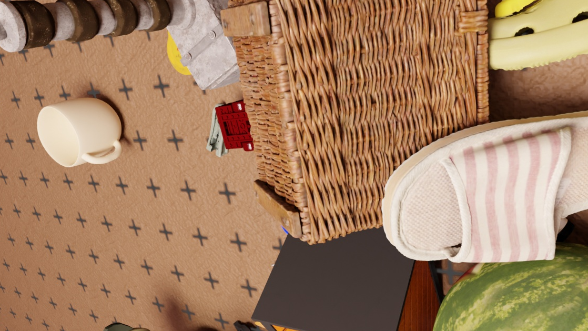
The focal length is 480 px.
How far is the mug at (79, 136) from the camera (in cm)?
76.8
